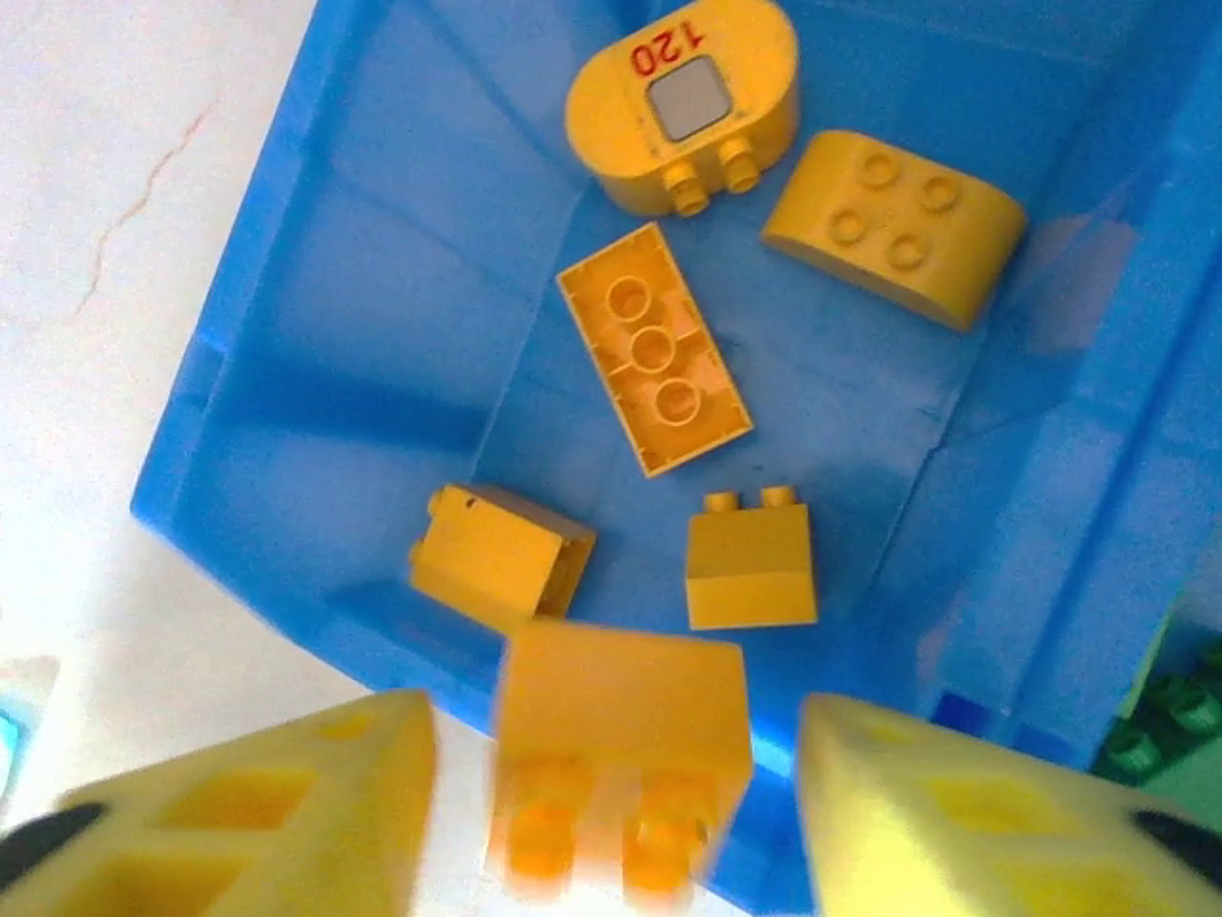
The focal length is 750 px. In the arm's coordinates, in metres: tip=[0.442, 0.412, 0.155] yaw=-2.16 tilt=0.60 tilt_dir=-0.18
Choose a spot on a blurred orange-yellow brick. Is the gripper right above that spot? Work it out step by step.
Blurred orange-yellow brick: pixel (615, 736)
Going straight down, the gripper lands at: (618, 726)
Gap right in the image ≈ 0.002 m
Gap up in the image ≈ 0.001 m
Image right, in the arm's axes = (cos(yaw), sin(yaw)) = (cos(-2.16), sin(-2.16)) = (-0.556, -0.831)
Image up, in the arm's axes = (-sin(yaw), cos(yaw)) = (0.831, -0.556)
Move = gap right × image right + gap up × image up = 0.002 × (-0.556, -0.831) + 0.001 × (0.831, -0.556) = (0.000, -0.002) m
Target = tip + move = (0.442, 0.412) + (0.000, -0.002) = (0.442, 0.410) m
Distance to move = √(0.000² + (-0.002)²) = 0.002 m
Lined up (within 0.02 m)? 0.002 < 0.02, so yes
